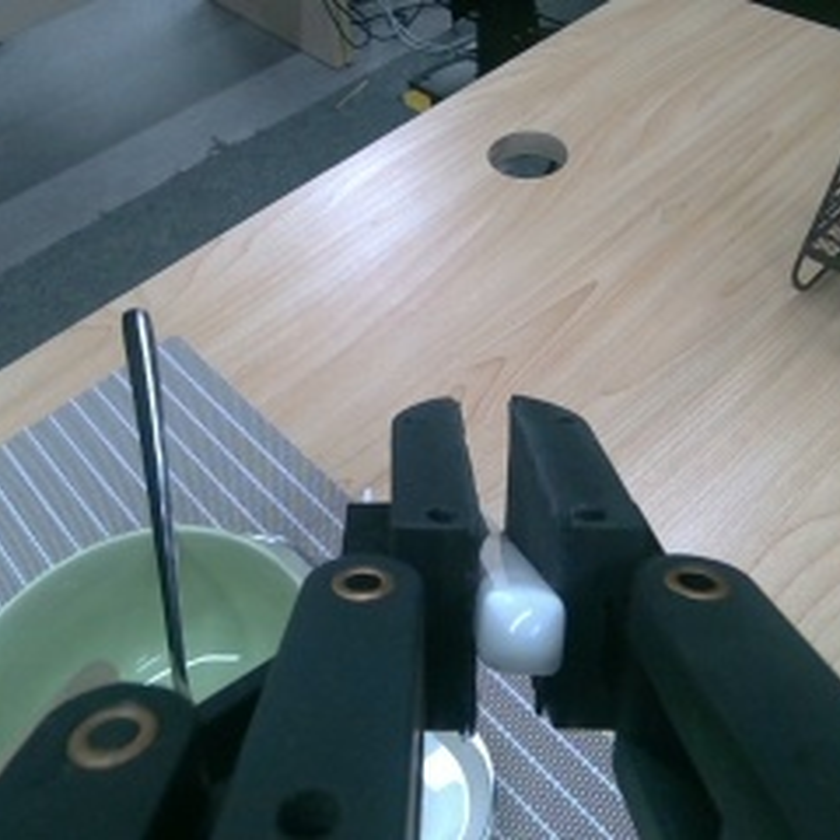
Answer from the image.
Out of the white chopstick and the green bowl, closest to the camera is the white chopstick.
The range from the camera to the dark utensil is twenty-five centimetres.
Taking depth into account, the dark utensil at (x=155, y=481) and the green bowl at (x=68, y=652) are seven centimetres apart.
